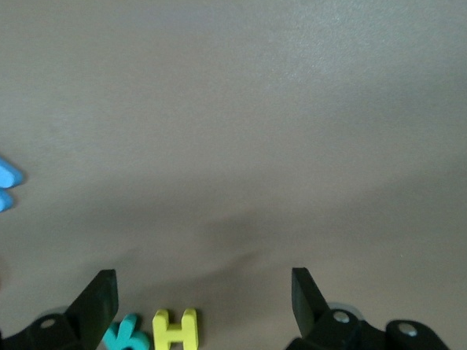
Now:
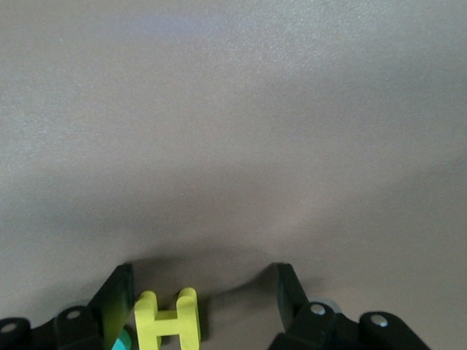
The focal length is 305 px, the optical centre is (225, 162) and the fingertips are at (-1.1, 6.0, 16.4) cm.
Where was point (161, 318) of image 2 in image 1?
[171, 328]
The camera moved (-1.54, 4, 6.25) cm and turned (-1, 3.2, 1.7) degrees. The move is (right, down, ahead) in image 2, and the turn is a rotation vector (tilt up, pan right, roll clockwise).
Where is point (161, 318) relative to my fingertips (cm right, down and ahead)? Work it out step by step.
In image 1: (171, 328)
Lens distortion: small, but the shift is too small to rely on once the turn is undone
Estimated depth ≈ 14.7 cm
Right of the camera = (x - centre x) * depth / focal length = (161 - 225) * 14.7 / 305 = -3.1 cm
Down from the camera = (y - centre y) * depth / focal length = (318 - 162) * 14.7 / 305 = 7.5 cm
From the fingertips = (right, down, depth) - fingertips = (-3.1, 7.5, 14.7) - (-1.1, 6.0, 16.4) = (-2.0, 1.5, -1.7) cm
Between the fingers? maybe
